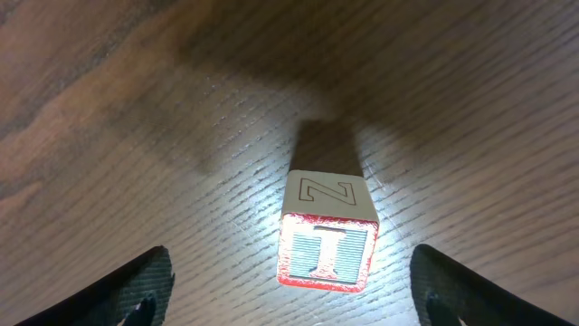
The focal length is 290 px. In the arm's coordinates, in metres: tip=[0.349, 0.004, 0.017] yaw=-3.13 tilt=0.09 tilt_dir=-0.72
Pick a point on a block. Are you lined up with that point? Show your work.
Block: pixel (330, 221)
Where the gripper would land: (286, 266)
Error right in the picture ≈ 0.013 m
Error up in the picture ≈ 0.018 m
Picture right, in the arm's axes = (cos(yaw), sin(yaw)) = (cos(-3.13), sin(-3.13)) = (-1.000, -0.012)
Picture up, in the arm's axes = (-sin(yaw), cos(yaw)) = (0.012, -1.000)
Move = error right × picture right + error up × picture up = 0.013 × (-1.000, -0.012) + 0.018 × (0.012, -1.000) = (-0.013, -0.018) m
Target = tip + move = (0.349, 0.004) + (-0.013, -0.018) = (0.336, -0.014) m
Length of the move = √((-0.013)² + (-0.018)²) = 0.022 m
Lined up (within 0.02 m)? 0.022 ≥ 0.02, so no
